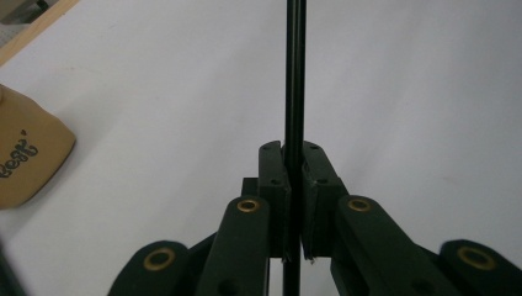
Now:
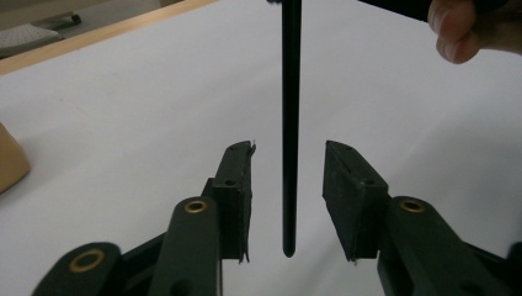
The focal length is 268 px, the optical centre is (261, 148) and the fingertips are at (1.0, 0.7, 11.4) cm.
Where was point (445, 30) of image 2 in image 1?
out of view
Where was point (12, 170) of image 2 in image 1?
[63, 140]
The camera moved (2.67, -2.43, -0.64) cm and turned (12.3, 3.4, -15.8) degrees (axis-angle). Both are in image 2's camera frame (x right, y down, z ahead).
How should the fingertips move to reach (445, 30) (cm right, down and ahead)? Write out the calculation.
Match in image 1: out of view, so can't triangulate
Depth by eye: about 13.4 cm
Right of the camera = (x - centre x) * depth / focal length = (445 - 261) * 13.4 / 268 = 9.2 cm
Down from the camera = (y - centre y) * depth / focal length = (30 - 148) * 13.4 / 268 = -5.9 cm
From the fingertips = (right, down, depth) - fingertips = (9.2, -5.9, 13.4) - (1.0, 0.7, 11.4) = (8.2, -6.6, 2.0) cm
Is that point where the fingertips would close? no
